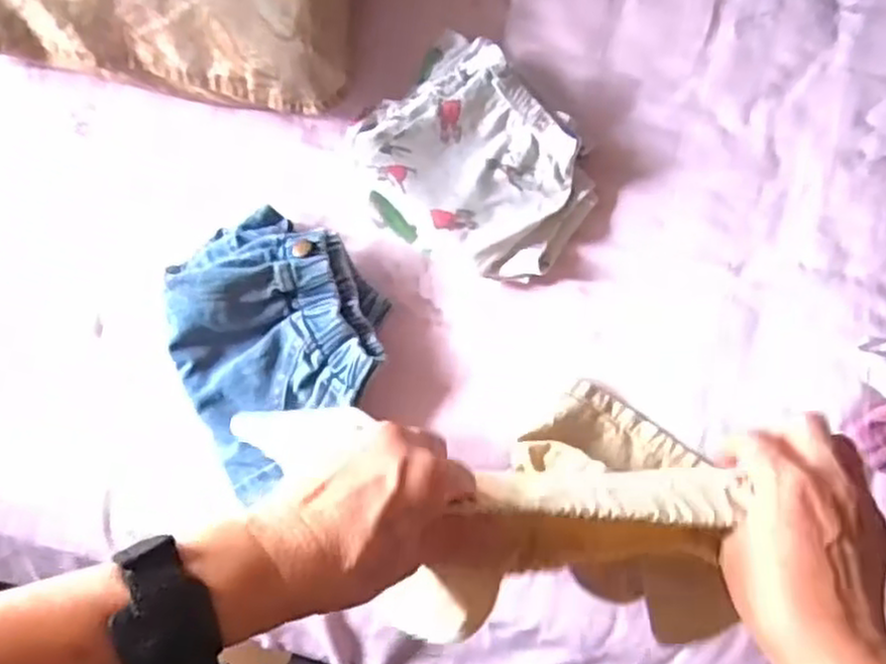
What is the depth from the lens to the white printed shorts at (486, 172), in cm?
62.9
